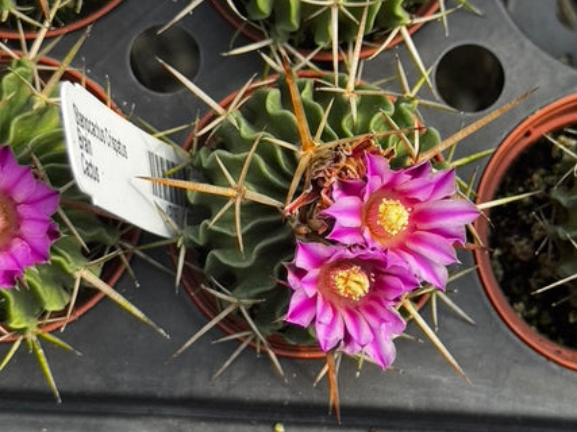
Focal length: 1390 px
I'd like the real length of the magenta flower seen at (403, 215), please. I need it in cm. A rough figure will do. Answer in a sentence.
Along its longest axis, the magenta flower seen at (403, 215) measures 2 centimeters.
Find the distance between the terracotta plastic pot seen at (483, 253) and the camera. I need it in cm. A rough figure will do. Answer in a sentence.
In camera coordinates, the terracotta plastic pot seen at (483, 253) has a depth of 31 centimeters.
